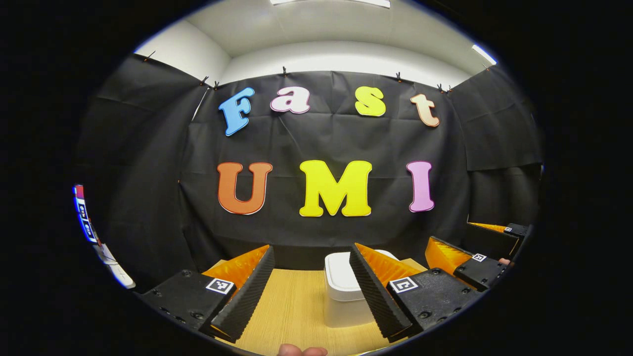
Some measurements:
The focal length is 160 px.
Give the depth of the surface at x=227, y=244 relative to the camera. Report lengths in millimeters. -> 617 millimeters, roughly.
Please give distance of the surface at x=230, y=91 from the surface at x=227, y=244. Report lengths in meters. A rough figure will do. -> 0.97 meters
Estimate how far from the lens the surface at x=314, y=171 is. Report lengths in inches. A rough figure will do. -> 27 inches or so.
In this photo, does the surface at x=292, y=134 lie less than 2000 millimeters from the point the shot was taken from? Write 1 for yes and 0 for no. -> 1
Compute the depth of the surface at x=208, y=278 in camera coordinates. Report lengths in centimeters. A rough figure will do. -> Around 6 centimeters.
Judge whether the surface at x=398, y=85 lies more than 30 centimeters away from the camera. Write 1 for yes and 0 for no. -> 1
